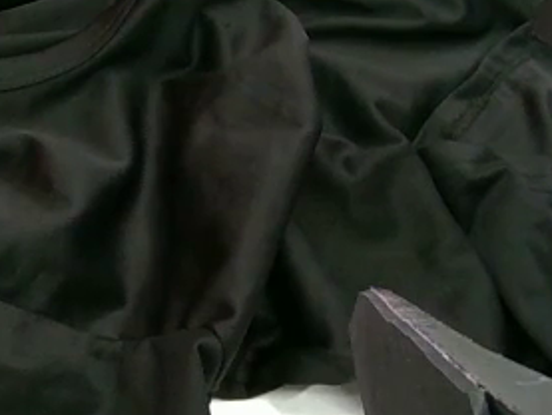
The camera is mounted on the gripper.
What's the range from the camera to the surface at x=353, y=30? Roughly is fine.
I'd say 417 mm.
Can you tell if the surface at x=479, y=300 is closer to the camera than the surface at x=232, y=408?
no
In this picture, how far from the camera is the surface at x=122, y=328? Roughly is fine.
Approximately 291 mm.
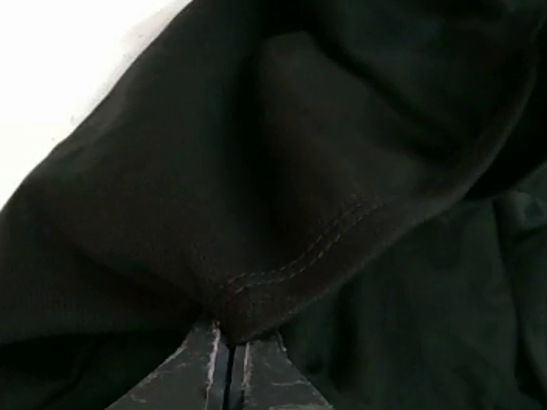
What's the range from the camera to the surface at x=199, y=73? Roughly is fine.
I'd say 237 mm.
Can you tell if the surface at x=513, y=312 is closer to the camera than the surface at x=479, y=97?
no
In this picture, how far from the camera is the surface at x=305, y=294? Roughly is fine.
Approximately 145 mm.
